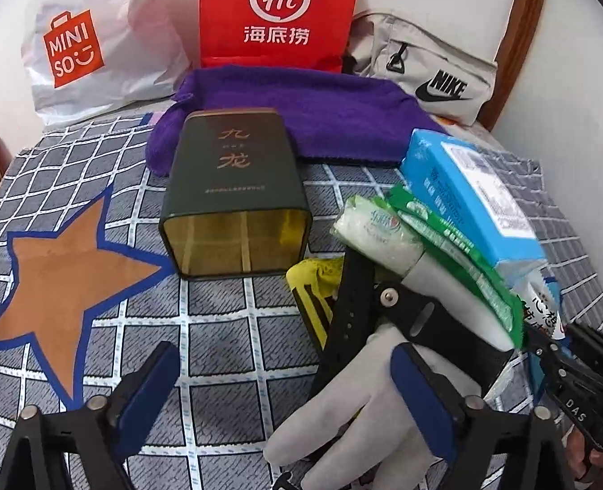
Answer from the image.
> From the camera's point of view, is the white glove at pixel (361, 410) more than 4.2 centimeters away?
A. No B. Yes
B. Yes
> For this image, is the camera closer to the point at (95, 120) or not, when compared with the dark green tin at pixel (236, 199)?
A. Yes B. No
B. No
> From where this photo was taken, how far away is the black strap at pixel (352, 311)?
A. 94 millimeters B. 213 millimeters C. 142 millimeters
C. 142 millimeters
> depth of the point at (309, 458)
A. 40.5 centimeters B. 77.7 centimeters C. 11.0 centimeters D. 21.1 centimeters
C. 11.0 centimeters
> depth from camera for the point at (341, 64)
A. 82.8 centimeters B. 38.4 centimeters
B. 38.4 centimeters
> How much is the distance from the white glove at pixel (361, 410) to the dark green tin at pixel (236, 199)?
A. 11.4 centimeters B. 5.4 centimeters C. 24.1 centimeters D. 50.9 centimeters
A. 11.4 centimeters
